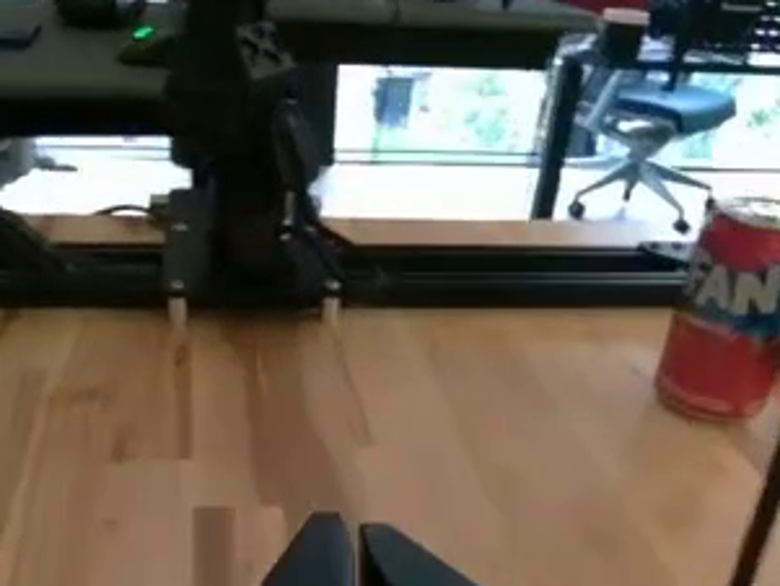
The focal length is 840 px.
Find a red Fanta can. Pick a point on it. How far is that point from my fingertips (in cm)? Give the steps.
Where the fingertips would meet: at (373, 554), depth ≈ 10.9 cm
Red Fanta can: at (752, 265), depth ≈ 44.9 cm
Ahead = object depth - fingertip depth = 44.9 - 10.9 = 34.0 cm
Right of the fingertips ≈ 23.8 cm
Down from the fingertips ≈ -9.7 cm
Distance = √(ahead² + right² + down²) = √(34.0² + 23.8² + (-9.7)²) = 42.6 cm
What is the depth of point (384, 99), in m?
3.452
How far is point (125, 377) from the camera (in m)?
0.518
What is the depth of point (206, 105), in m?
0.526
